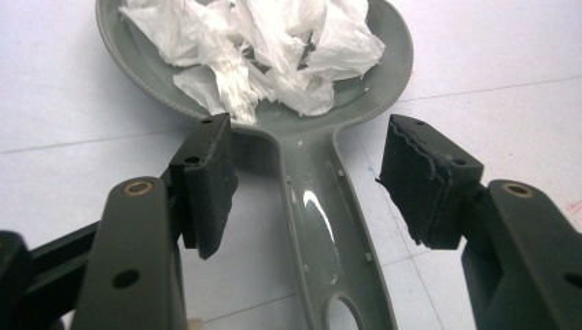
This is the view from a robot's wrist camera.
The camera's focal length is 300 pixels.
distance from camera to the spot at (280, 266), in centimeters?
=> Depth: 13.3 cm.
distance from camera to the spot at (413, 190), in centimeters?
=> Depth: 8.6 cm.
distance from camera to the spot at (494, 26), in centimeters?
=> Depth: 25.5 cm.
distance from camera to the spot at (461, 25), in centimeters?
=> Depth: 24.6 cm.
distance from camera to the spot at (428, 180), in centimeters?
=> Depth: 8.0 cm.
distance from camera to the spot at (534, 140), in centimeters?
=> Depth: 19.9 cm.
